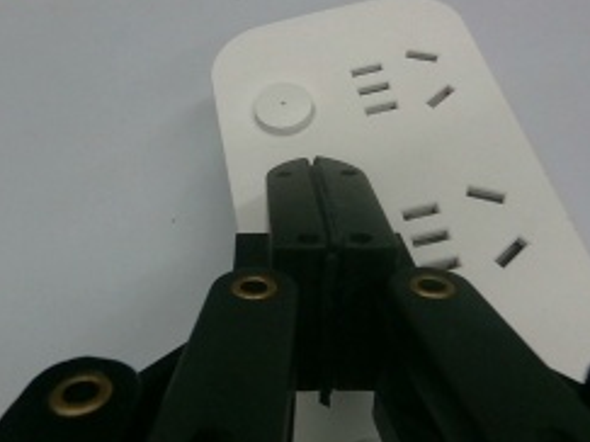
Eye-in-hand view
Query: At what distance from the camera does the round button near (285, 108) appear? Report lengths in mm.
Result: 126 mm.
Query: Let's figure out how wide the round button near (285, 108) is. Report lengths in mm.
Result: 14 mm.
